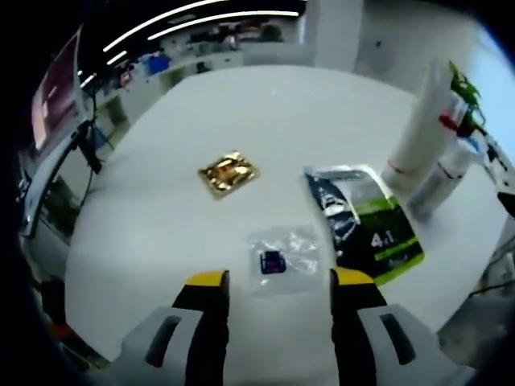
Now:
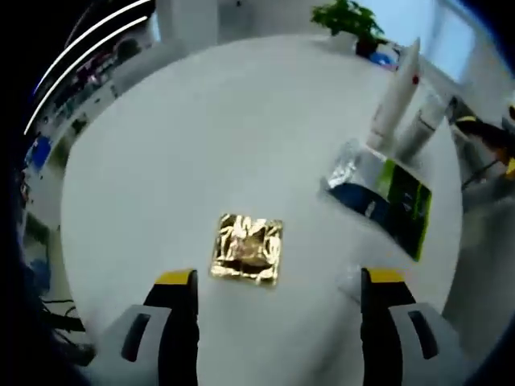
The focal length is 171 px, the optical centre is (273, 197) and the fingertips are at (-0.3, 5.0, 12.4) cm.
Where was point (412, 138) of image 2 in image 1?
[426, 186]
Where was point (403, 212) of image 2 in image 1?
[368, 241]
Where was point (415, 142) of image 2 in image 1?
[428, 191]
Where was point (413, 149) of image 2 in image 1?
[423, 198]
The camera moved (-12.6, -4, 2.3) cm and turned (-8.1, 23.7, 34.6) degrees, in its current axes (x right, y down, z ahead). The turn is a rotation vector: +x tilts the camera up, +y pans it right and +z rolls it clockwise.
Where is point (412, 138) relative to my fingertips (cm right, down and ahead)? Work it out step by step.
Match in image 1: (426, 186)
Lens distortion: too large to triangulate
Depth ≈ 16.9 cm
Right of the camera ≈ 19.3 cm
Down from the camera ≈ -8.2 cm
From the fingertips = (right, down, depth) - fingertips = (19.3, -8.2, 16.9) - (-0.3, 5.0, 12.4) = (19.6, -13.2, 4.5) cm
Would closing now pinch that exact spot? no
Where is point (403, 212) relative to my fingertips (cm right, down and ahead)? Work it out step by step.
Match in image 1: (368, 241)
Lens distortion: too large to triangulate
Depth ≈ 16.4 cm
Right of the camera ≈ 15.8 cm
Down from the camera ≈ 1.8 cm
From the fingertips = (right, down, depth) - fingertips = (15.8, 1.8, 16.4) - (-0.3, 5.0, 12.4) = (16.1, -3.2, 4.0) cm
Would closing now pinch that exact spot? no
